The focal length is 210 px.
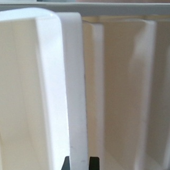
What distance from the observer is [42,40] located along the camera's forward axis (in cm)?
23.3

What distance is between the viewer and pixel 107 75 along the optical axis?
272 millimetres

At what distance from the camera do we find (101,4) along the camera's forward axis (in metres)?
0.204

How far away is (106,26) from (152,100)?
14.0cm

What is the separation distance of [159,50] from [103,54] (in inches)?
4.61

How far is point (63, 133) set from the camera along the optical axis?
15.4cm

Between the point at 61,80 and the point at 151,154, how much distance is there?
0.935ft

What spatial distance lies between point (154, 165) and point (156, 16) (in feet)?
0.799

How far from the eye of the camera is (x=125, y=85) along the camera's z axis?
275mm

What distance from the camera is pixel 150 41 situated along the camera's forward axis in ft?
0.803

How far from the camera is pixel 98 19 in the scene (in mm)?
226

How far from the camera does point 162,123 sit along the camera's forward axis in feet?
1.038

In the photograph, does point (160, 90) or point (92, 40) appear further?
point (160, 90)

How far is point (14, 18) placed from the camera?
0.136 m

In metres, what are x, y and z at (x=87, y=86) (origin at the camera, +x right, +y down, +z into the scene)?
(0.003, 0.001, 0.236)

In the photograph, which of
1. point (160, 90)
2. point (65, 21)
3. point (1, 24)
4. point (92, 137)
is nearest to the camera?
point (65, 21)

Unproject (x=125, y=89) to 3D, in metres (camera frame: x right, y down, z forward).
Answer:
(0.055, 0.006, 0.276)

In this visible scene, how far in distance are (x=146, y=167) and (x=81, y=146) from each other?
0.264m

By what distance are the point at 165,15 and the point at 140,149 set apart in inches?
7.29

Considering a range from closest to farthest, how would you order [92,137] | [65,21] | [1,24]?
[65,21]
[92,137]
[1,24]

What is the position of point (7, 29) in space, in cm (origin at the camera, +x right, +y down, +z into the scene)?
(-10.3, -7.3, 28.3)

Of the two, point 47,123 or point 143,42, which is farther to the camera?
point 47,123

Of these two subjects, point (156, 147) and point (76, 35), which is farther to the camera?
point (156, 147)
